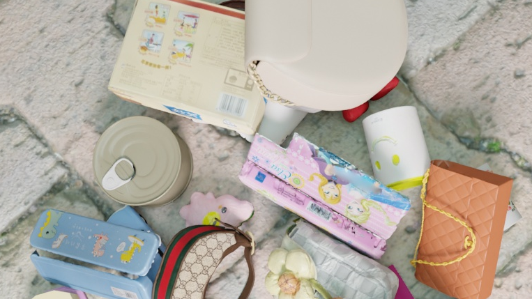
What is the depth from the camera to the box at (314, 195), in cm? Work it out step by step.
Opposite edges: (250, 147), (395, 230)
True span across the view: about 22.7 cm
Span in the image = sqrt((395 - 250)^2 + (230 - 147)^2) = 167 px
Focal length: about 640 px
Depth = focal length * true span / span in the image = 640 * 22.7 / 167 = 87.0 cm
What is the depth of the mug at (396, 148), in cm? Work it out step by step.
Opposite edges: (387, 108), (407, 188)
True span across the view: about 11.7 cm
Span in the image = sqrt((407 - 387)^2 + (188 - 108)^2) = 82 px
Depth = focal length * true span / span in the image = 640 * 11.7 / 82 = 91.3 cm
